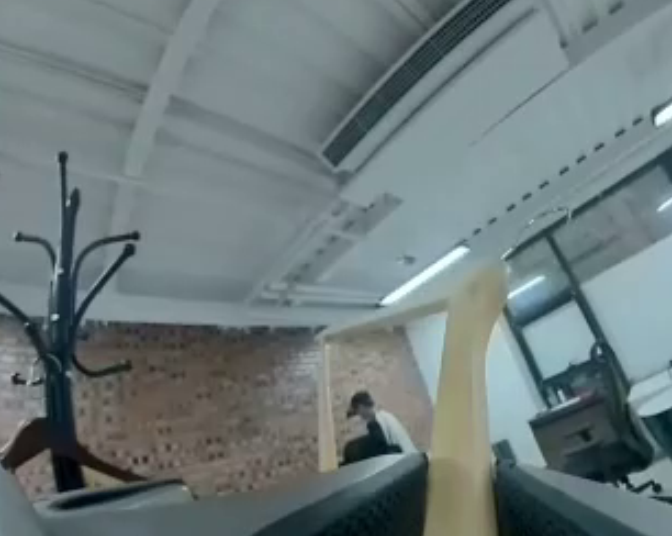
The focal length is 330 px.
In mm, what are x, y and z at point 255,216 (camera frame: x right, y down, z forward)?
(-1244, -785, 5336)

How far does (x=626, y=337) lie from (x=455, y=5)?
23.395 ft

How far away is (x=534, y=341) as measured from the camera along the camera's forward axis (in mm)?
7076

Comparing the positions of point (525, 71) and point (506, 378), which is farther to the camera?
point (506, 378)

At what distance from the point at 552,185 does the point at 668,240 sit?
3015 millimetres

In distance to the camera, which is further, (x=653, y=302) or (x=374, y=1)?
(x=653, y=302)

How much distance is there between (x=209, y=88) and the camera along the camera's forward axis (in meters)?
3.360

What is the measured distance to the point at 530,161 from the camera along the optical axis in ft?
18.403

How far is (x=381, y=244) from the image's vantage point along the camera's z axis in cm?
701.1

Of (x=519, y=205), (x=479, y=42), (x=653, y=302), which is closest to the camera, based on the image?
(x=479, y=42)

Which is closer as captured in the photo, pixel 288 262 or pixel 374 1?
pixel 374 1

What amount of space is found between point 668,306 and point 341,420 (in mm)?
7518

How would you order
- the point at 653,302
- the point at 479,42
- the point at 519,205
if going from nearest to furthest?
the point at 479,42 → the point at 653,302 → the point at 519,205

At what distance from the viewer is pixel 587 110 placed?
455.1 cm

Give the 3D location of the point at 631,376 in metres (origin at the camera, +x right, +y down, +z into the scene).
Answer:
(6.106, 2.431, 5.096)

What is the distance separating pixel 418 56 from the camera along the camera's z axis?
3084mm

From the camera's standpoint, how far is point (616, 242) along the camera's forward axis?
19.190ft

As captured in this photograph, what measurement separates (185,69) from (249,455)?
5.541 m

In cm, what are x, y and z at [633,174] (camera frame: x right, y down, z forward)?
(679.0, -231.3, 564.6)

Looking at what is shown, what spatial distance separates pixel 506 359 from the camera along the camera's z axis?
7.266 metres

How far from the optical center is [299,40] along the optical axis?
309.2 centimetres

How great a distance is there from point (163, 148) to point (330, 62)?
212.8 centimetres

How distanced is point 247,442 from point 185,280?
9.860 feet
